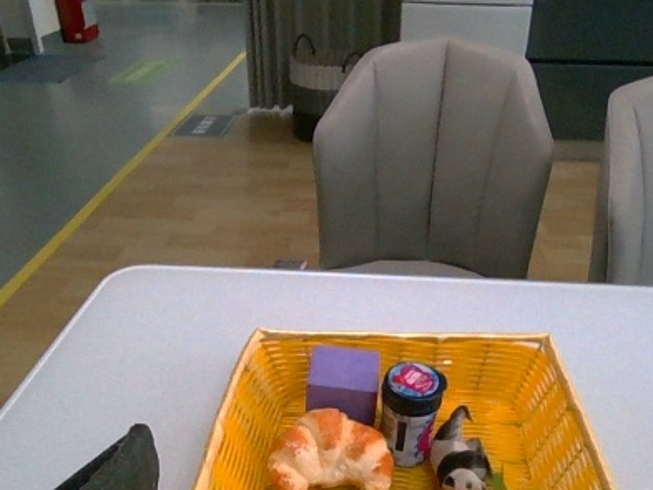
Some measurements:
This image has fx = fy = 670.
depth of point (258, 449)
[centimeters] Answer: approx. 52.5cm
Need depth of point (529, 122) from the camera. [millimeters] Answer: approx. 1081mm
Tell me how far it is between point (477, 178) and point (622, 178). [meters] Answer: approx. 0.253m
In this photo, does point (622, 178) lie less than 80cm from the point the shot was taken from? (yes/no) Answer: no
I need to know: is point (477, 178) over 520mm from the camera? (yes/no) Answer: yes
